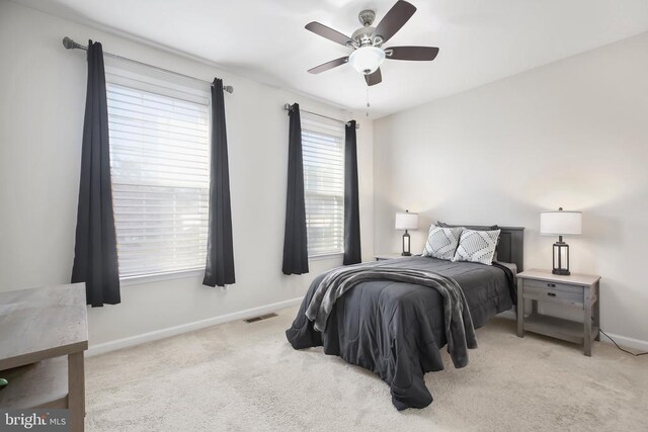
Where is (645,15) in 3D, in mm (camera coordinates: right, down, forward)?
(2539, -1584, 2451)

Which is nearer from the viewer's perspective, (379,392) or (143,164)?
(379,392)

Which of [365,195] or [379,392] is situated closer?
[379,392]

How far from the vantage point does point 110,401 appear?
1.95 metres

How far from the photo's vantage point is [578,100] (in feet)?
9.95

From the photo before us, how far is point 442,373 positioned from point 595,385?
0.98 m

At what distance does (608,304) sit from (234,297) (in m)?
3.66

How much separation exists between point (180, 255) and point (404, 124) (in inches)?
138

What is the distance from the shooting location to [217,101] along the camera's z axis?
127 inches

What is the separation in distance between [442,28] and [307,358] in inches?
116

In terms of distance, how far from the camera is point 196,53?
3041 mm

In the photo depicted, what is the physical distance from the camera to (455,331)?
2.15 metres

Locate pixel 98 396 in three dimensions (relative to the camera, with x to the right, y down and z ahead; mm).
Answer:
(-1452, 1162, 2000)

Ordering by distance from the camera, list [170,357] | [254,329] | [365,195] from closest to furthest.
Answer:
[170,357] < [254,329] < [365,195]

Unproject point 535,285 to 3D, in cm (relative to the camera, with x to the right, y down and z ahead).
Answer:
(194, 64, 285)

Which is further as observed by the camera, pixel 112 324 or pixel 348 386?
pixel 112 324

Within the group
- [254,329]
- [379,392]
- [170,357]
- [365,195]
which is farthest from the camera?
[365,195]

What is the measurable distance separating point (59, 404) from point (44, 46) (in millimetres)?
2719

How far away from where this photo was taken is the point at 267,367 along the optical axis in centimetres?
237

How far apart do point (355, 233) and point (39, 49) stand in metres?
3.77

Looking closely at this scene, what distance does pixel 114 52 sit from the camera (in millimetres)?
2703

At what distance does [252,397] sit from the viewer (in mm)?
1999

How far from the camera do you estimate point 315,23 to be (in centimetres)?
205
